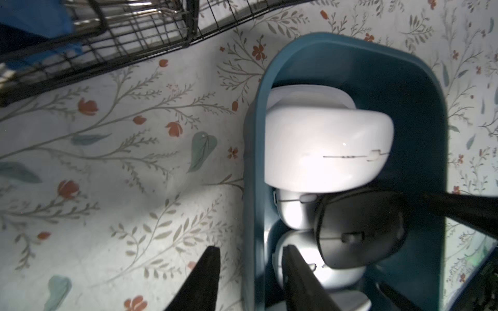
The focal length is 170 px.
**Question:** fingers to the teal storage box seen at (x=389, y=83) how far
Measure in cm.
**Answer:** 16.3

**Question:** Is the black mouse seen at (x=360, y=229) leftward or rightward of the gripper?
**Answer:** right

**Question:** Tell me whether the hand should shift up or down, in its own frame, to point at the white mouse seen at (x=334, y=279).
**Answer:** down

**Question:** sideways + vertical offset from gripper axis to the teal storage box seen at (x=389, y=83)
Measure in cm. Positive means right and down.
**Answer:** +11.5, -7.3

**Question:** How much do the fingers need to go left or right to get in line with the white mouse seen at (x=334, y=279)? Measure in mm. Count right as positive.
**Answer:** +77

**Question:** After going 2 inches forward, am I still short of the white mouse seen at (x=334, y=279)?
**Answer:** No.

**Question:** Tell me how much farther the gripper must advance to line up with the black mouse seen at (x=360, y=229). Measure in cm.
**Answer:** 3.0

